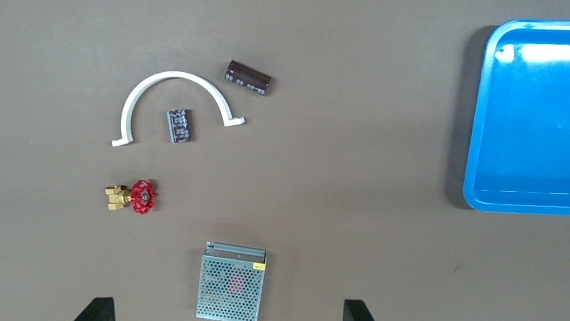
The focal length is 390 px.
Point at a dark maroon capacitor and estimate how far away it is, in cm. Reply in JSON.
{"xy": [240, 74], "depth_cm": 54.3}
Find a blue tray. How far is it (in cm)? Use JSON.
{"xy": [517, 172], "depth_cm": 57.1}
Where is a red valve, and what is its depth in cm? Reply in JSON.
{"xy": [142, 195], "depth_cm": 58.4}
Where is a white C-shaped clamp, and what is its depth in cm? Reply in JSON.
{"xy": [231, 120], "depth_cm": 55.9}
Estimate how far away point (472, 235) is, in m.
0.60
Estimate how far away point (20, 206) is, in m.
0.63
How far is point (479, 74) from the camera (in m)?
0.55
